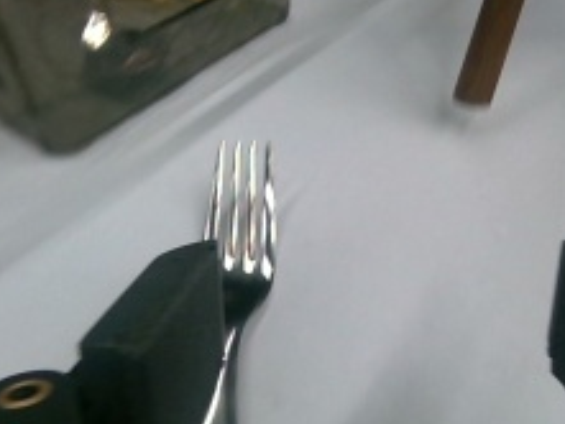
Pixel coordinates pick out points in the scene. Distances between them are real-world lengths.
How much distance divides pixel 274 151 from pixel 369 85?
6.7 centimetres

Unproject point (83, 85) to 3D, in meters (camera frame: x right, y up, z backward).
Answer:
(-0.070, 0.045, -0.208)

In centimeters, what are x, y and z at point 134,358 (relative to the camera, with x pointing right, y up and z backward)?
(-1.8, -1.8, -6.8)

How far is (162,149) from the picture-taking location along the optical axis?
22.4 centimetres

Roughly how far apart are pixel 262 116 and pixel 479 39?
9.3 centimetres

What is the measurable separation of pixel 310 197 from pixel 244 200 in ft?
0.081

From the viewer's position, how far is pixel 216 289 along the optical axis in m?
0.095

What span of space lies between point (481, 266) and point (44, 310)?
0.141 meters

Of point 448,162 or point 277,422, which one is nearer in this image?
point 277,422

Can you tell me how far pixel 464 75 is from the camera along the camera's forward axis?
22.3cm

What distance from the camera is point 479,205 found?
208 millimetres

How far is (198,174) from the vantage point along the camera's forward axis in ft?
0.705

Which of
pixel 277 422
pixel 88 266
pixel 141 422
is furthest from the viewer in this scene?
pixel 88 266

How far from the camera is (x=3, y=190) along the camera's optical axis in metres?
0.206

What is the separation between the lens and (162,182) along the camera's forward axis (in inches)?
8.31

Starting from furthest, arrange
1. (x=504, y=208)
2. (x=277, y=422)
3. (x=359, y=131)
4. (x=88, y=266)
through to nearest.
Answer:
(x=359, y=131) → (x=504, y=208) → (x=88, y=266) → (x=277, y=422)

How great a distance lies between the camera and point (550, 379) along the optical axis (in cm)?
15.7

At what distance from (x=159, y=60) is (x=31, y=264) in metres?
0.097

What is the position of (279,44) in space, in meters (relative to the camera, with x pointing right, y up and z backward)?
(-0.001, 0.083, -0.281)

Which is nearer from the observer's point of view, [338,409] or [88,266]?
[338,409]

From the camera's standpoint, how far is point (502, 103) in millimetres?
256

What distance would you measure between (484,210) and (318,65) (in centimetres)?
11.2
